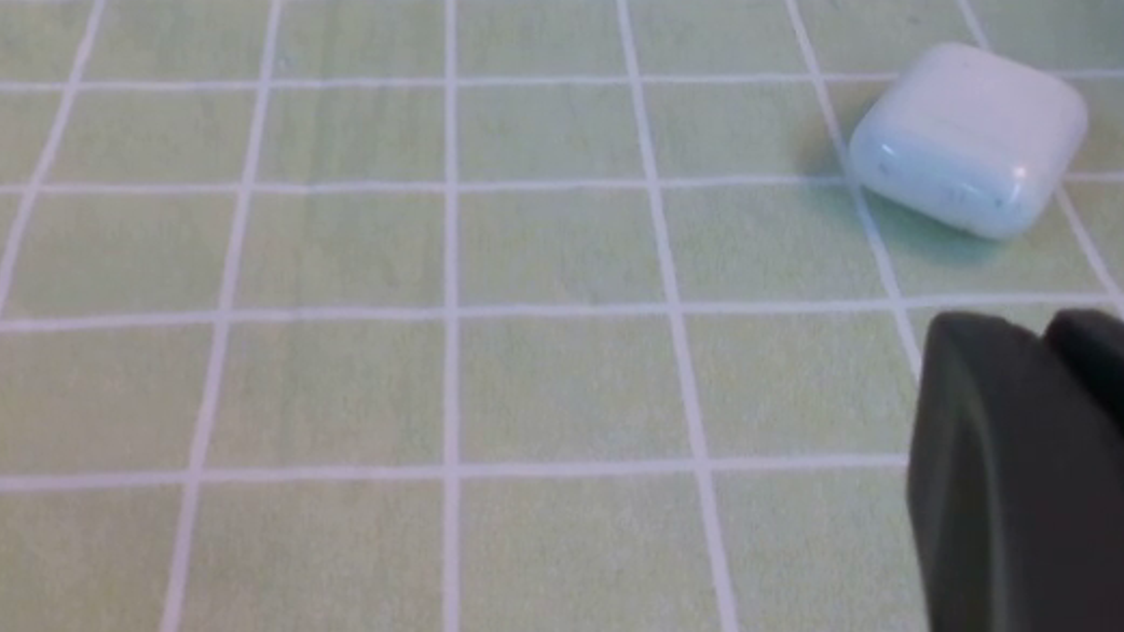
What's the white case at <967, 141>'s width? Measure in cm. Reply in plain English. It measures about 4.3 centimetres.
Where along the depth axis is the white case at <967, 141>, counting from the camera? Measure in cm. Reply in plain English. About 29.2 centimetres from the camera.
